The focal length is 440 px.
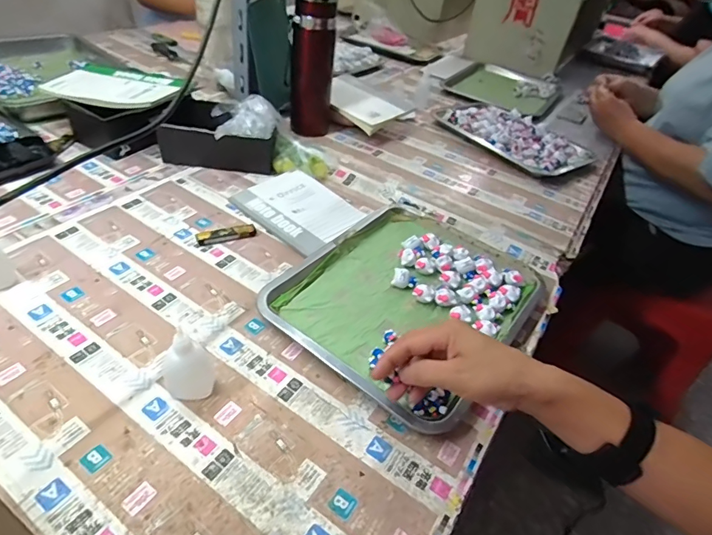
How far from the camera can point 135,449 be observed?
38.3 centimetres

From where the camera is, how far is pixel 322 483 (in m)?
0.38

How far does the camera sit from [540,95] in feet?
3.31

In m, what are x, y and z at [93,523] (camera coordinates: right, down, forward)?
(-0.202, 0.196, 0.339)

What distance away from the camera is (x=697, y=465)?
34.6cm

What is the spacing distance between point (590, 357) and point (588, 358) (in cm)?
1.2

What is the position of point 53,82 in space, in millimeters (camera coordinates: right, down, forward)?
(-490, -298, 713)

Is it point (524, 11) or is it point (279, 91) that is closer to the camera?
point (279, 91)

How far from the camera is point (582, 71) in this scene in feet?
3.75

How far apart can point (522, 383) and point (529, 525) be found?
87.6cm

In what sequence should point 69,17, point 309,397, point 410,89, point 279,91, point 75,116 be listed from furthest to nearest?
point 69,17
point 410,89
point 279,91
point 75,116
point 309,397

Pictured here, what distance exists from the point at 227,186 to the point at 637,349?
103.8cm

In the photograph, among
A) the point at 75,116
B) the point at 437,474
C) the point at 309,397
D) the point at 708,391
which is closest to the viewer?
the point at 437,474

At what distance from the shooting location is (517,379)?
351 mm

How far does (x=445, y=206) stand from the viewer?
27.43 inches

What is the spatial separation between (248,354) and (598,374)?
3.729 ft

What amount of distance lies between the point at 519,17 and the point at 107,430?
3.929 feet

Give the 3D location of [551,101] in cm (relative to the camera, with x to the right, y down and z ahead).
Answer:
(43.8, -37.0, 98.7)

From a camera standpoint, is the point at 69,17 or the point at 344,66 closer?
the point at 344,66

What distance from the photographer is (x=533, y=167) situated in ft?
2.53

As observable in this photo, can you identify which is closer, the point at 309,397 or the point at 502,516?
the point at 309,397

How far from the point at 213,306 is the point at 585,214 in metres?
0.58

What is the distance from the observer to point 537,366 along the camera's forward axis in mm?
362
